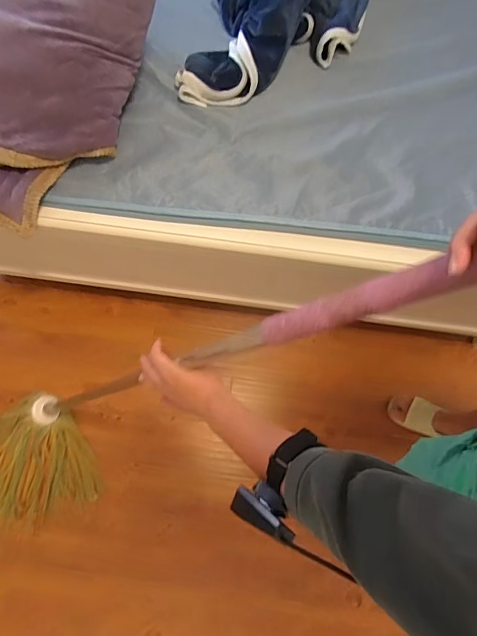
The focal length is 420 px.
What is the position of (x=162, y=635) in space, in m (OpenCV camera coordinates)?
(-0.202, 0.820, 1.061)

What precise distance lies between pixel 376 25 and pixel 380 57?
0.416ft

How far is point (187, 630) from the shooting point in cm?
107.3

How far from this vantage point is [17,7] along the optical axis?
80.5cm

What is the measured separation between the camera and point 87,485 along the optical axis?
115.2cm

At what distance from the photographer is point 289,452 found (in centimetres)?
44.6

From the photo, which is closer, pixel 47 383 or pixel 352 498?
pixel 352 498

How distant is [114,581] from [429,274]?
46.03 inches

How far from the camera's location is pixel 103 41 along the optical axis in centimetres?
83.9

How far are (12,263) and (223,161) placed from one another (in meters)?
0.71

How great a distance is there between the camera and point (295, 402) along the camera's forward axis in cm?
132.9

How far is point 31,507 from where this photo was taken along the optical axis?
43.44 inches

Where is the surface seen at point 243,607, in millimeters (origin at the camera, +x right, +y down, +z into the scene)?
(8, 771, 1111)

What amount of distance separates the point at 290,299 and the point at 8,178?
30.70 inches

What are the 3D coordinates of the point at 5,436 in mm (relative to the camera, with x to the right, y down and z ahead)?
(-677, 341, 1158)

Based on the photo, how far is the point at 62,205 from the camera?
90.1cm

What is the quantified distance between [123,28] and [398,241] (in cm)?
74.6

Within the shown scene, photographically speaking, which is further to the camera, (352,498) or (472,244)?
(352,498)

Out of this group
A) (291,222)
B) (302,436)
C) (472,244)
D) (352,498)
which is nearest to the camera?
(472,244)

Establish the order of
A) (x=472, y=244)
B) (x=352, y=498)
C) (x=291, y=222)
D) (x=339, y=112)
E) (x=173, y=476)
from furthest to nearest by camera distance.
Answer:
1. (x=173, y=476)
2. (x=339, y=112)
3. (x=291, y=222)
4. (x=352, y=498)
5. (x=472, y=244)

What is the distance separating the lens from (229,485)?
1.21 metres

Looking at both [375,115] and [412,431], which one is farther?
[412,431]

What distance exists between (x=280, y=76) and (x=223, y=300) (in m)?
0.62
